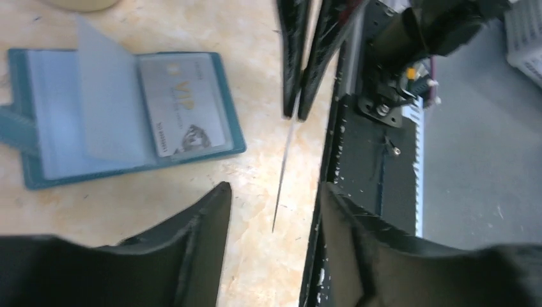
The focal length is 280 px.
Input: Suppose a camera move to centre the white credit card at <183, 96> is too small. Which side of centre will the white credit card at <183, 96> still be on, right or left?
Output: left
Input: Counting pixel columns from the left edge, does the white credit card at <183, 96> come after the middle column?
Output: no
